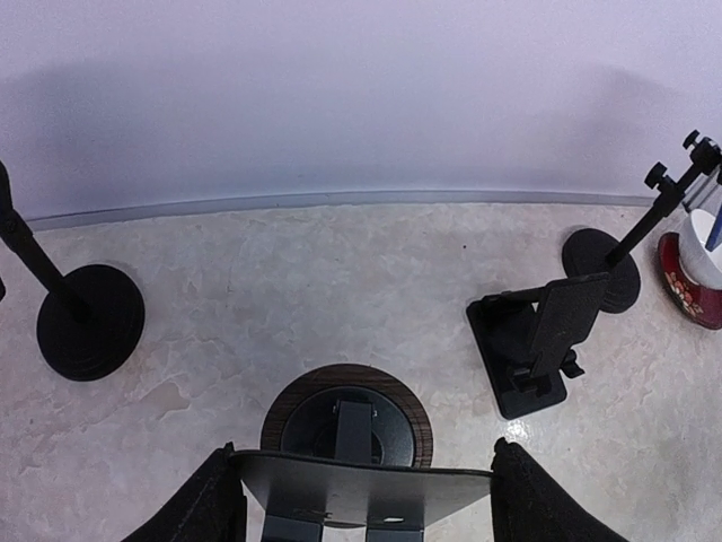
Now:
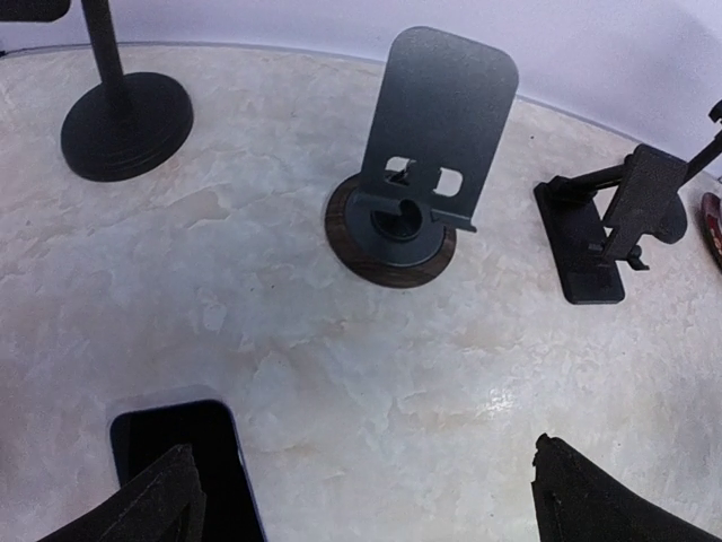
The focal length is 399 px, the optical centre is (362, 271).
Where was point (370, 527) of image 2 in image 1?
out of view
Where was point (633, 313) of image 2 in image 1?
[579, 405]
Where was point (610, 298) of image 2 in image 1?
[551, 402]
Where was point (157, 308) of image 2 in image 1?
[150, 490]
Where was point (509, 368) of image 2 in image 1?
hidden
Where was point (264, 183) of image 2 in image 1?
[213, 368]
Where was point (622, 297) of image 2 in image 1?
[564, 397]
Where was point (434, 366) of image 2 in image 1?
hidden
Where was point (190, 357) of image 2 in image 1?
hidden
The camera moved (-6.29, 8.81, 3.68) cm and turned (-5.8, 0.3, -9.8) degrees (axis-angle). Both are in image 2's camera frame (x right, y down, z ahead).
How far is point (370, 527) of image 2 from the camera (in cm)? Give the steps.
Match in image 1: out of view, so can't triangulate
Depth by eye ≈ 18.9 cm
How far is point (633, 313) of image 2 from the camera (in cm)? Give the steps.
Match in image 1: (579, 405)
Lens distortion: too large to triangulate
Depth by eye ≈ 30.0 cm
